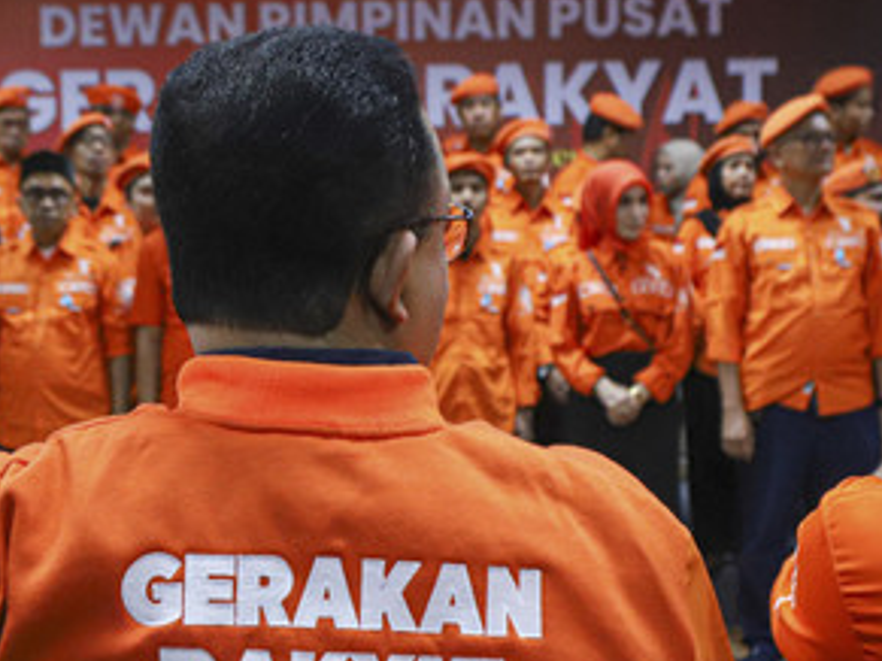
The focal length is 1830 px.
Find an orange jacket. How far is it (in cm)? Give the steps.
Pixel: (801, 301)
Edges: (783, 186), (819, 410)
Apparent size = sqrt((819 - 783)^2 + (410 - 186)^2) = 227 px
Actual size ≈ 60.9 cm
Distance = focal length * actual size / apparent size = 1830 * 60.9 / 227 = 491.0 cm
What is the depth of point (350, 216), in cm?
200.9
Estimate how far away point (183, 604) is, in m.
1.948
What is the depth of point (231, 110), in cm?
199.9
